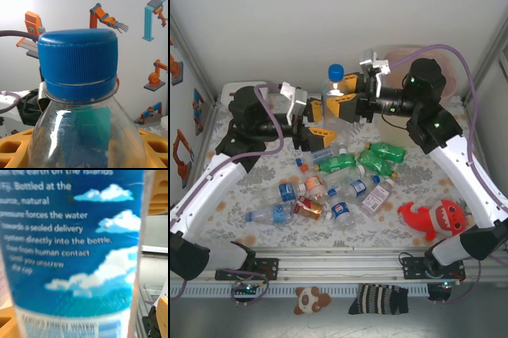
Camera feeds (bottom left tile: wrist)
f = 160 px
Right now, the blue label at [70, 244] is 0.060m from the gripper tips.
